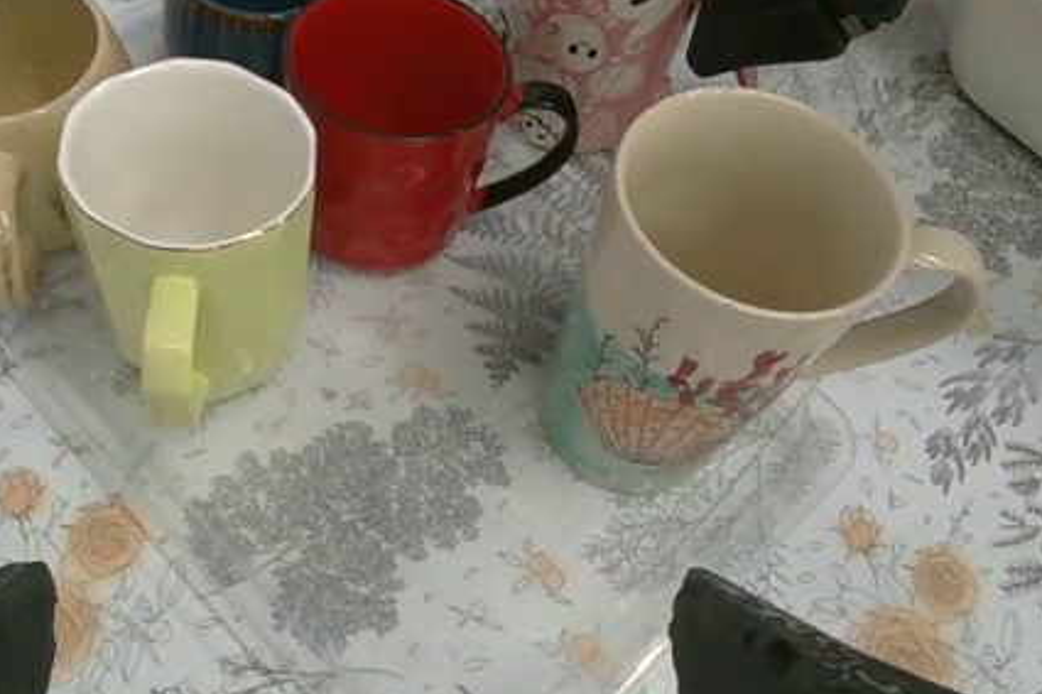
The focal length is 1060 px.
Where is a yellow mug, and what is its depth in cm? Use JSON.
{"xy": [187, 138], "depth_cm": 36.6}
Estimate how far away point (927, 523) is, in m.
0.436
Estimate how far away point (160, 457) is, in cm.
41.4
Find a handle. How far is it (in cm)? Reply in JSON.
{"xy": [172, 383], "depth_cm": 32.2}
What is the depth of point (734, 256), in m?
0.375
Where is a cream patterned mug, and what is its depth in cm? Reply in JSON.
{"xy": [758, 236], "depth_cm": 36.5}
